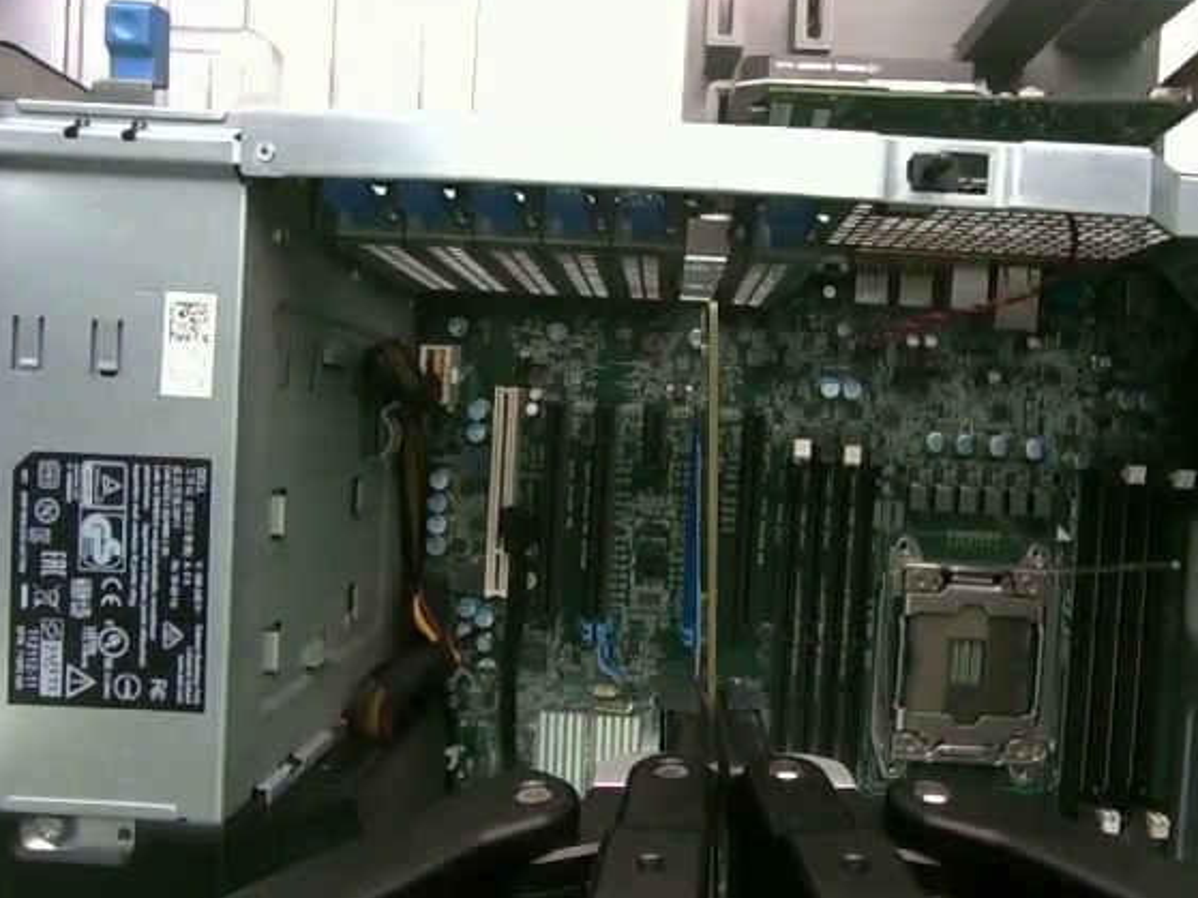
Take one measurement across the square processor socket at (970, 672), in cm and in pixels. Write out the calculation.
True size ≈ 8.2 cm
Endpoints: (967, 762), (974, 567)
Size in the image = √((974 − 967)² + (762 − 567)²) = 195 px
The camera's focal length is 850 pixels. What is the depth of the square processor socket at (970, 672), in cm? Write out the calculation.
Distance from the camera = focal length × true size / size in the image = 850 × 8.2 / 195 = 35.7 cm
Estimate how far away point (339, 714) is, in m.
0.288
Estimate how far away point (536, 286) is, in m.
0.322
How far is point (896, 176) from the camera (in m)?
0.204
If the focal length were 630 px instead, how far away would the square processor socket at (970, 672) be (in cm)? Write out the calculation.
Distance from the camera = focal length × true size / size in the image = 630 × 8.2 / 195 = 26.5 cm
